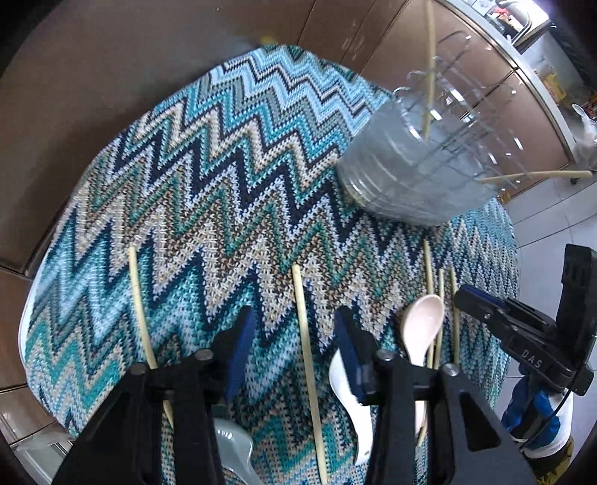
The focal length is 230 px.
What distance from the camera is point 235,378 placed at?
0.078 metres

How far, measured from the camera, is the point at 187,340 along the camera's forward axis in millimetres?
132

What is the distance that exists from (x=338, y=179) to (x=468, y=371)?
272mm

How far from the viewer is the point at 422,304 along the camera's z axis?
0.538 feet

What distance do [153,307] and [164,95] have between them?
235mm

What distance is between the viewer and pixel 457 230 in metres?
0.242

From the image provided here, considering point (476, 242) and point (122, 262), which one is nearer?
point (122, 262)

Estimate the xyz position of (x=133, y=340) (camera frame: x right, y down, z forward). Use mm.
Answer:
(-111, 61, 119)

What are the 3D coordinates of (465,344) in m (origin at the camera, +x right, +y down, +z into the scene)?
(0.201, 0.110, 0.198)

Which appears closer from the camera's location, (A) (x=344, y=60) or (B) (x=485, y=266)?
(B) (x=485, y=266)

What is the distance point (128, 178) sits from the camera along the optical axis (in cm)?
14.6

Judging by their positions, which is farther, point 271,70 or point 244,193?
point 271,70

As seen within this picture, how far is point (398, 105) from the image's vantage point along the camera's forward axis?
4.58 inches

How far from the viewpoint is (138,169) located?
5.93 inches

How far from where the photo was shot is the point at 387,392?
6.1 centimetres

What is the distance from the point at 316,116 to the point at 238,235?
164 mm
